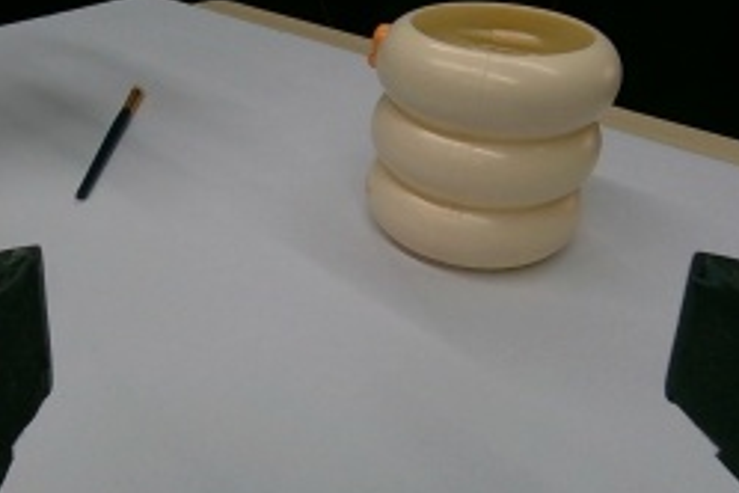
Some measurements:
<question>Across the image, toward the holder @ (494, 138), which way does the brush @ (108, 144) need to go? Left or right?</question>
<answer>right</answer>
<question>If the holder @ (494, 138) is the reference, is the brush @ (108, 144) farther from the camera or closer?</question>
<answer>farther</answer>
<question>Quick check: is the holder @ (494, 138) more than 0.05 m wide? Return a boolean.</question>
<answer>true</answer>
